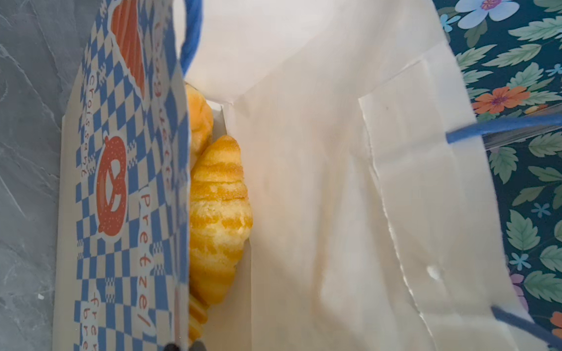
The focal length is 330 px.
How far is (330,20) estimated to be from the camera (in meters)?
0.223

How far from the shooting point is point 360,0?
0.659ft

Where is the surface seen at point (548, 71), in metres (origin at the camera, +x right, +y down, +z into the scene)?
(0.443, -0.170, 0.720)

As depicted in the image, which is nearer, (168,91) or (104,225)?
(168,91)

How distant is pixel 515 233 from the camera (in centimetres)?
83.8

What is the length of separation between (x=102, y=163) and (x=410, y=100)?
0.165m

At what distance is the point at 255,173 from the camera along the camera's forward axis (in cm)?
29.5

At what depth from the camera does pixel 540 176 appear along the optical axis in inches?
32.76

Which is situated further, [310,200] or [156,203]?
[310,200]

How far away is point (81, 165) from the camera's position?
0.172 metres

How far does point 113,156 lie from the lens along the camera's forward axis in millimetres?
125

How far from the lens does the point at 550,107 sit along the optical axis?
82.4 centimetres

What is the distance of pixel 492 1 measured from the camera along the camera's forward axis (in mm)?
569

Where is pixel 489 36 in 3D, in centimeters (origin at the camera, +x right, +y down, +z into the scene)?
(31.7, -20.9, 63.6)

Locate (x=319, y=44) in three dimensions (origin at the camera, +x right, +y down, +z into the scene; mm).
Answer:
(23, -83, 237)

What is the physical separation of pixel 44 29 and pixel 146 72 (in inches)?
12.67

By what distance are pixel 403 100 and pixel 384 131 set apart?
0.018 metres

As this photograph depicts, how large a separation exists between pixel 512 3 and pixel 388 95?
48.2 cm

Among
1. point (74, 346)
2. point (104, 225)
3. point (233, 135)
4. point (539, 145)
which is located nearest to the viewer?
point (104, 225)

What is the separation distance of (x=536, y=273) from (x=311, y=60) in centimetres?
75.6

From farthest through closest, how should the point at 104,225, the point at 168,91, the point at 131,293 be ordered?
the point at 104,225, the point at 131,293, the point at 168,91

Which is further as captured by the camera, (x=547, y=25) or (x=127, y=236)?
(x=547, y=25)

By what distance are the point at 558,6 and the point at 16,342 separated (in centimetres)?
76.9
